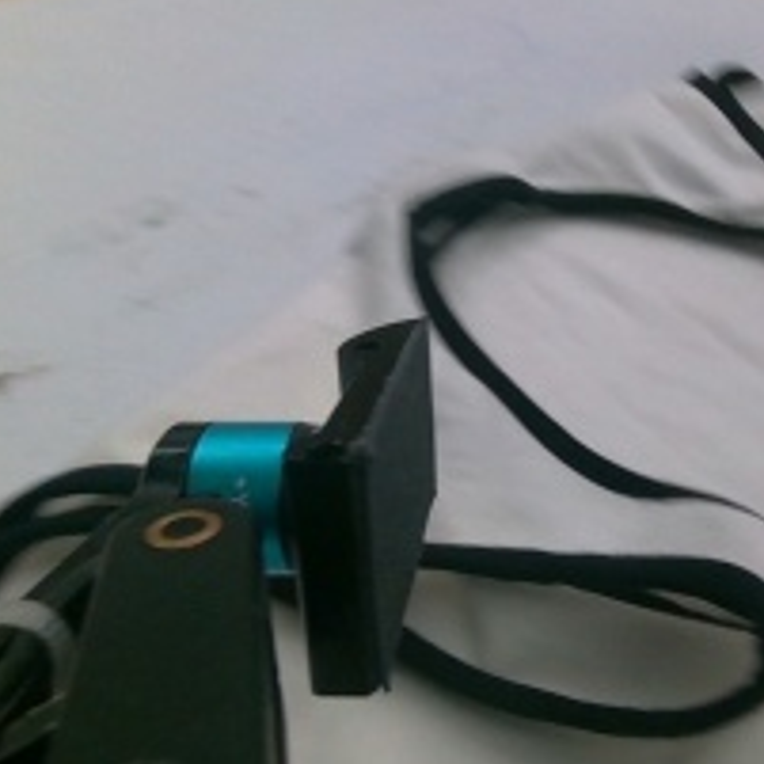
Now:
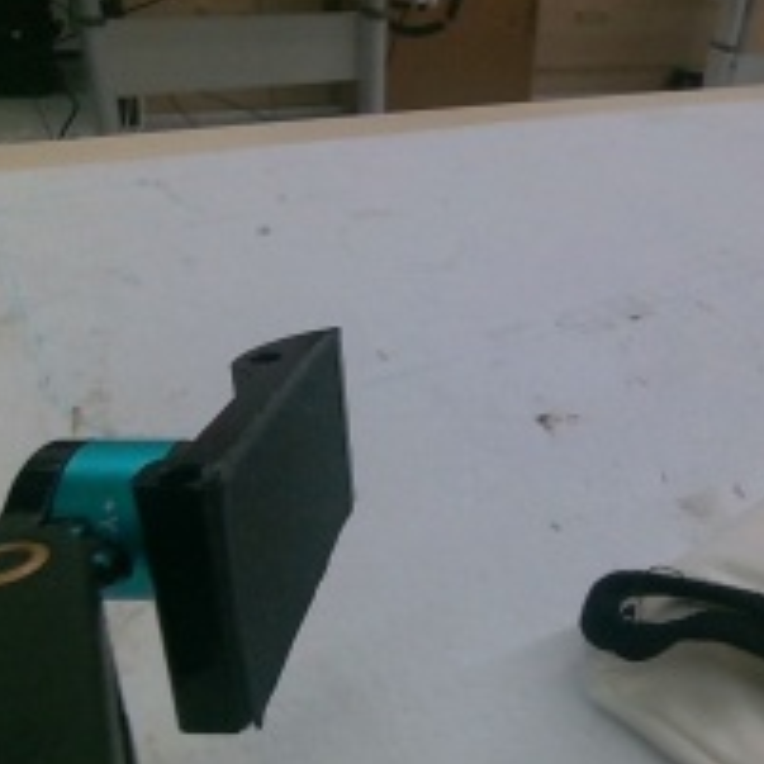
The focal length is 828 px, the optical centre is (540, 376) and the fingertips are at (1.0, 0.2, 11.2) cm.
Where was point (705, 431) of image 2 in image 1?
[212, 350]
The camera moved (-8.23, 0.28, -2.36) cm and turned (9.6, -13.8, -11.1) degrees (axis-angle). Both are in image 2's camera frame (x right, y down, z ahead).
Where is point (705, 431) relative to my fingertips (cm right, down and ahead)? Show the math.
Match in image 1: (212, 350)
Lens distortion: small
Corrected for the turn = (212, 350) rotated by (-9.6, 13.8, 11.1) degrees = (422, 446)
Parallax in x = 422 - 705 = -283 px
Pixels from centre = 422 - 540 = -118 px
Depth = (focal length * move right - pixels from centre * move ahead) / parallax = (828 * (-8.23) - (-118) * (-2.36)) / (-283) = (-6814.44 - 278.48) / (-283) = -7092.92 / (-283) = 25.1 cm
Right of the camera = (x - centre x) * depth / focal length = (705 - 540) * 25.1 / 828 = 5.0 cm
Down from the camera = (y - centre y) * depth / focal length = (431 - 376) * 25.1 / 828 = 1.7 cm
Offset = (right, down, depth) - fingertips = (5.0, 1.7, 25.1) - (1.0, 0.2, 11.2) = (4.0, 1.5, 13.9) cm
Would the fingertips close on that exact spot? no
